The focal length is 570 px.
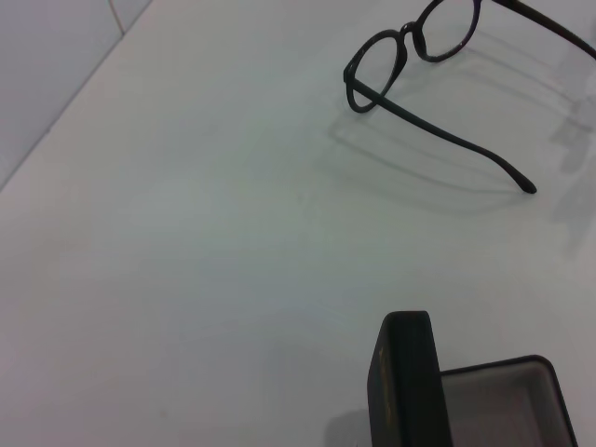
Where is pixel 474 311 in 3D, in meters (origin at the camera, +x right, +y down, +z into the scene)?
(0.099, 0.046, 0.311)

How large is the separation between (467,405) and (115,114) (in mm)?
359

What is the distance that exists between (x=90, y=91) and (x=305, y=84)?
0.627 feet

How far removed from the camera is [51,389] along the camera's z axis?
1.049 feet

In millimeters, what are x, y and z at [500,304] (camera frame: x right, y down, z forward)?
(113, 43, 311)

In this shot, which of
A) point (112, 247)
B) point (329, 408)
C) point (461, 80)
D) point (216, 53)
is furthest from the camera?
point (216, 53)

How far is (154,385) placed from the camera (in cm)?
31.2

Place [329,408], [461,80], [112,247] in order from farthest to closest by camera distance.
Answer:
[461,80] > [112,247] > [329,408]

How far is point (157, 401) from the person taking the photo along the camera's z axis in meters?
0.305

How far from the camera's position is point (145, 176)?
42.3cm

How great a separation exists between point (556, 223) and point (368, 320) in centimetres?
12.9

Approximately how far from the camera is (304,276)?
13.51 inches

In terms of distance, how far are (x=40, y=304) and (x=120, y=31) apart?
0.301 meters

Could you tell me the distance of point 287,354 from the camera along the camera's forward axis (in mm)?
311

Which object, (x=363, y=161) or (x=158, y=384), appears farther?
(x=363, y=161)

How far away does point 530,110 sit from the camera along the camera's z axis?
407mm

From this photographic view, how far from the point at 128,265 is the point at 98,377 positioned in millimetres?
77

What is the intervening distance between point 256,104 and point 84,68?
166 millimetres

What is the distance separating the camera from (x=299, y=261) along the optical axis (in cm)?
35.1

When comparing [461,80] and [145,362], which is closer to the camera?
[145,362]

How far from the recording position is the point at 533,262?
1.067 feet

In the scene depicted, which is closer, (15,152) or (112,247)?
(112,247)

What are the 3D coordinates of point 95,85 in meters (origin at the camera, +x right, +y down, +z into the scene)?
(-0.174, -0.125, 0.507)
